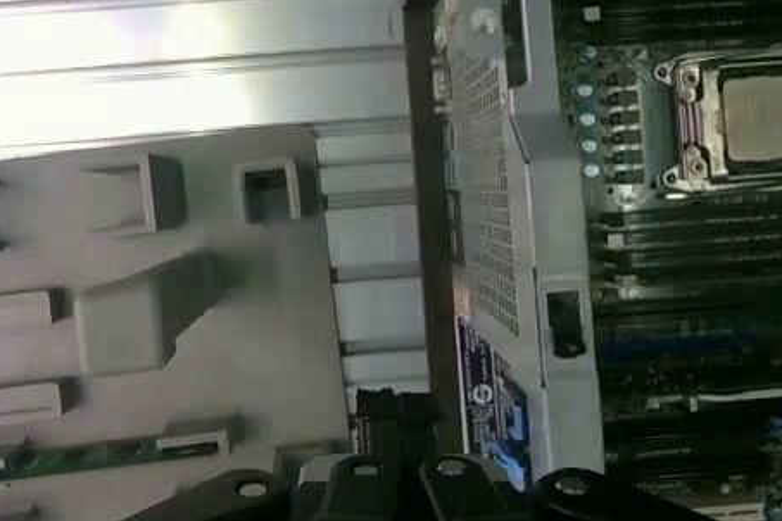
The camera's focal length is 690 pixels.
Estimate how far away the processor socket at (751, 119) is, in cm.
36.3
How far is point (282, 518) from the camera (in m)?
0.104
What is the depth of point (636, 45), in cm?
36.0
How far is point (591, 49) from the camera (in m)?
0.358
